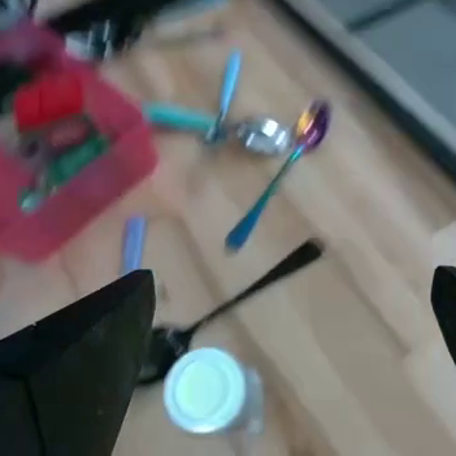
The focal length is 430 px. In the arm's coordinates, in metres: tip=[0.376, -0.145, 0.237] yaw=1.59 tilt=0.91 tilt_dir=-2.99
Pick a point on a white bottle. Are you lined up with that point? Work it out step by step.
White bottle: pixel (204, 387)
Where the gripper would land if it went straight down: (333, 409)
Offset right in the image ~ -0.066 m
Offset up in the image ~ 0.000 m
Image right, in the arm's axes = (cos(yaw), sin(yaw)) = (cos(1.59), sin(1.59)) = (-0.019, 1.000)
Image up, in the arm's axes = (-sin(yaw), cos(yaw)) = (-1.000, -0.019)
Move = offset right * image right + offset up * image up = -0.066 * (-0.019, 1.000) + 0.000 * (-1.000, -0.019) = (0.001, -0.066) m
Goal = tip + move = (0.376, -0.145) + (0.001, -0.066) = (0.377, -0.211) m
Distance to move = sqrt(0.001**2 + (-0.066)**2) = 0.066 m
Lined up (within 0.02 m)? 0.066 >= 0.02, so no
